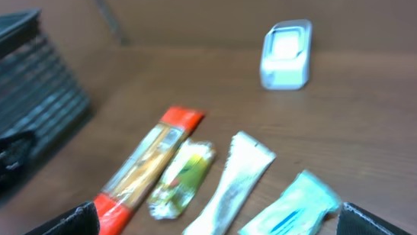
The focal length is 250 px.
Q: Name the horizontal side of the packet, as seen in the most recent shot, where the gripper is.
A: left
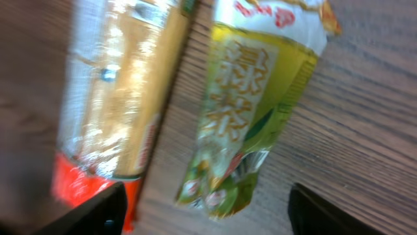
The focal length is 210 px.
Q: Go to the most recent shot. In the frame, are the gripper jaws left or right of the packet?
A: right
